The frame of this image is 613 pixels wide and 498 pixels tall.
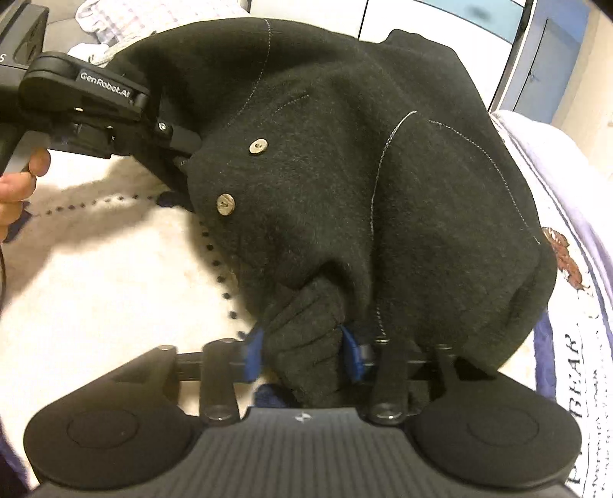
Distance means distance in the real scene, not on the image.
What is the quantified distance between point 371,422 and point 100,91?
19.6cm

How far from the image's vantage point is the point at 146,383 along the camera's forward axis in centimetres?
6.4

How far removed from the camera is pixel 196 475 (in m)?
0.039

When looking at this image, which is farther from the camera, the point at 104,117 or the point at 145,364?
the point at 104,117

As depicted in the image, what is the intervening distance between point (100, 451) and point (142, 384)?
0.026m

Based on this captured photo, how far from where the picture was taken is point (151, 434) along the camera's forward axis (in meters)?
0.047

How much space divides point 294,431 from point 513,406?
5.6 cm

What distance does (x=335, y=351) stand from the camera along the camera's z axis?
0.373 feet

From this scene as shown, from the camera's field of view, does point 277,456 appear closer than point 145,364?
Yes

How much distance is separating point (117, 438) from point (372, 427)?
0.057 meters

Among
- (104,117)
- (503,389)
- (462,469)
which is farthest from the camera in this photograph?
(104,117)

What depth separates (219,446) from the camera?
0.048 metres

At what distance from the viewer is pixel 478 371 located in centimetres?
7.0

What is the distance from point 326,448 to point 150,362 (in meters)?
0.060

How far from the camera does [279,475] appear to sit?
0.041 m

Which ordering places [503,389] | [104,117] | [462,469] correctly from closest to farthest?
1. [462,469]
2. [503,389]
3. [104,117]

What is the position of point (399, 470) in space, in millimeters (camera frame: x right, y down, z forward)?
(19, 40, 41)

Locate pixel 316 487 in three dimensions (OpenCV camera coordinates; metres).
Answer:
(0.003, 0.041, 0.039)

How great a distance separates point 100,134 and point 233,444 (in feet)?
0.644

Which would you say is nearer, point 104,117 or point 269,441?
point 269,441

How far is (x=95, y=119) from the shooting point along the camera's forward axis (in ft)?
0.426

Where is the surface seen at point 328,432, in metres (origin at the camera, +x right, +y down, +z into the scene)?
(0.006, 0.038, 0.054)

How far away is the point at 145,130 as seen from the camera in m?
0.156
